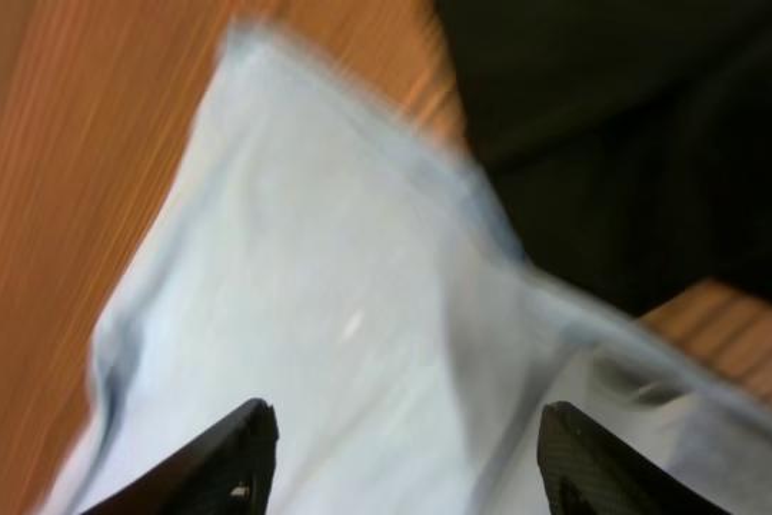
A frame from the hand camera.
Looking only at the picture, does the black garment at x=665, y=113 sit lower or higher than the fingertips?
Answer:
Higher
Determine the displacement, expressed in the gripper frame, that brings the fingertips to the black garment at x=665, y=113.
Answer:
Right 8.2 centimeters, up 5.1 centimeters, forward 8.0 centimeters
